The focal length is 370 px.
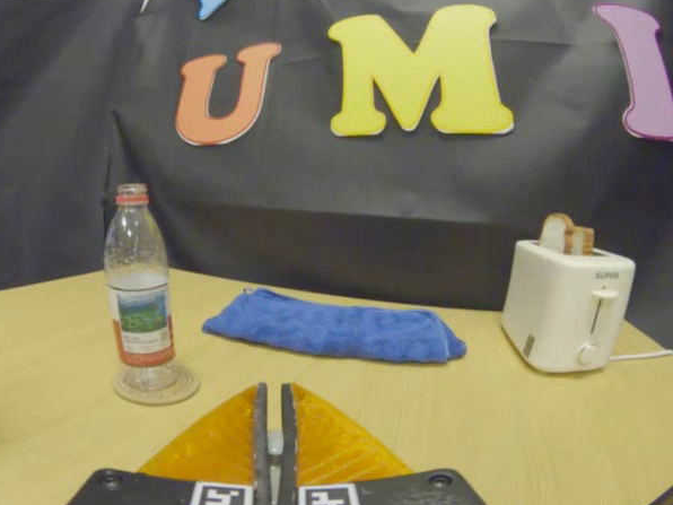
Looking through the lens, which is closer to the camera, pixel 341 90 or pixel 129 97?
pixel 341 90

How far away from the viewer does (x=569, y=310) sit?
15.16 inches

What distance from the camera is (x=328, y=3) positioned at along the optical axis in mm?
754

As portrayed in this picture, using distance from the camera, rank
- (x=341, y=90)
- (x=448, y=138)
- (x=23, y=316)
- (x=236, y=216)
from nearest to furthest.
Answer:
1. (x=23, y=316)
2. (x=448, y=138)
3. (x=341, y=90)
4. (x=236, y=216)

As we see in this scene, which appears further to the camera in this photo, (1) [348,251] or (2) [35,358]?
(1) [348,251]

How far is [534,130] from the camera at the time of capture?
1.922 feet

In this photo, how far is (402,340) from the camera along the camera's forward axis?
0.46m

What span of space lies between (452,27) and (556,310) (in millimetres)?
641

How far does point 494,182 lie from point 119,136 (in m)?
1.26

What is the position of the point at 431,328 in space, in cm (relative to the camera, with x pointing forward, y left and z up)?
(51.5, -14.0, -12.1)

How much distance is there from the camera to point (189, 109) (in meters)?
1.00

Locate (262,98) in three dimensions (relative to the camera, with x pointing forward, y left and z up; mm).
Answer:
(873, 176, 453)

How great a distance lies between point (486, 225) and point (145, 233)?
587mm

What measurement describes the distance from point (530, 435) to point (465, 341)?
9.91 inches

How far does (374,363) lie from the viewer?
0.44 metres

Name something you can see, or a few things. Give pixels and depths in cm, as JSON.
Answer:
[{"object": "coaster", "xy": [158, 388], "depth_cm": 31.2}]

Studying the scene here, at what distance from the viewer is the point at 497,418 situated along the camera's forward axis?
0.31 meters

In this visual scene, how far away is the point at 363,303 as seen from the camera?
75.8 centimetres
